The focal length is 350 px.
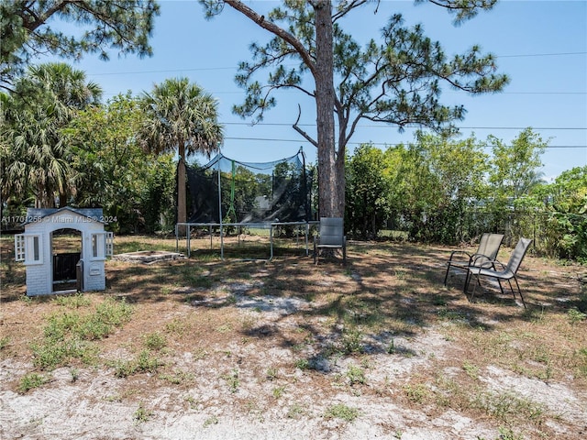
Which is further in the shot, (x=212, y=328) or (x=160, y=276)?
(x=160, y=276)

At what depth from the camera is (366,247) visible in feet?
35.2

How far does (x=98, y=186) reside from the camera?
1445 cm

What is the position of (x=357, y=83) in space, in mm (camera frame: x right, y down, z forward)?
(1872, -4000, 10219)

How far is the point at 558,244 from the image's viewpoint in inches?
334

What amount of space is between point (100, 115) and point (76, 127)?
3.75 ft

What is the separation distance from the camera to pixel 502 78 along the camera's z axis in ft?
27.2

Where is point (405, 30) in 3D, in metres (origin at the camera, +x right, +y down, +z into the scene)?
(2.83, -4.77, 8.77)

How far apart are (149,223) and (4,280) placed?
35.4 ft

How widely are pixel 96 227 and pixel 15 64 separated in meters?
4.21

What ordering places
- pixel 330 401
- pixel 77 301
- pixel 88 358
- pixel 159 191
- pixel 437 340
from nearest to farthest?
pixel 330 401
pixel 88 358
pixel 437 340
pixel 77 301
pixel 159 191

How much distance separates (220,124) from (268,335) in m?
12.7

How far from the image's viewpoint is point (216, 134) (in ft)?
47.1

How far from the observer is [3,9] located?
5145mm

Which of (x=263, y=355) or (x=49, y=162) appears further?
(x=49, y=162)

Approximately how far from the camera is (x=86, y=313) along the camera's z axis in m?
3.85

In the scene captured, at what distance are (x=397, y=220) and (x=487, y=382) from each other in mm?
11284

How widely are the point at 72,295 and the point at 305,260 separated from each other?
464 cm

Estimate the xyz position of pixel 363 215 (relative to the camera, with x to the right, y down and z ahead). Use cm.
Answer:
(273, -16, 1352)

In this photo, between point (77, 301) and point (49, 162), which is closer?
point (77, 301)

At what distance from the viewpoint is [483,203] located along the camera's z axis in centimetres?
1159

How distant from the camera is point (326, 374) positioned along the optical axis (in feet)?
8.42

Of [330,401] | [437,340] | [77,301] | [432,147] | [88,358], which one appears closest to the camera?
[330,401]
